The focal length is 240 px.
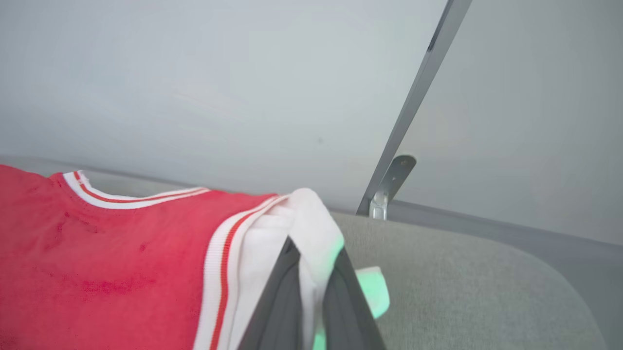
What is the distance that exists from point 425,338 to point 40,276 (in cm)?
34.8

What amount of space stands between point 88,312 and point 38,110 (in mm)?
380

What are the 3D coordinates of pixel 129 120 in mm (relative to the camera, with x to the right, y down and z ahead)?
(-282, -86, 371)

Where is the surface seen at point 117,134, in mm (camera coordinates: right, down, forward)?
(-324, -67, 398)

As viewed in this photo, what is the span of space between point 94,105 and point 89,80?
0.045 metres

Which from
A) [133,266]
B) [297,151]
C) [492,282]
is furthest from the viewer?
[297,151]

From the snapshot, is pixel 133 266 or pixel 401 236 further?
pixel 401 236

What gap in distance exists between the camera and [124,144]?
413 millimetres

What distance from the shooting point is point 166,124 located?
373 millimetres

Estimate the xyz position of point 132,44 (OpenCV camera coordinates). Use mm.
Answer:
(-209, -154, 276)

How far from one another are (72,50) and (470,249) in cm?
55.1

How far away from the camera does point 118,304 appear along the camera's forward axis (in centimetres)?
18.8

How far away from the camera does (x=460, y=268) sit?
0.892 ft

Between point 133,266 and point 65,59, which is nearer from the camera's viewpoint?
point 133,266

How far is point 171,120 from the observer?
36.6 centimetres

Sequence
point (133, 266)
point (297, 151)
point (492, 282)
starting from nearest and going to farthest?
point (133, 266)
point (492, 282)
point (297, 151)

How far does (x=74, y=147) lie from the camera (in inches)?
16.68

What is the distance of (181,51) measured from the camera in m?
0.279

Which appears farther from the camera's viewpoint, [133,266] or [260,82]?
[260,82]

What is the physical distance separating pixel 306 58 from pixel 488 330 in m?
0.341

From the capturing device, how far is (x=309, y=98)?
0.316 m

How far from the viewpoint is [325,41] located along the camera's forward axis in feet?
0.844

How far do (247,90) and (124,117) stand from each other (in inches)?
8.44
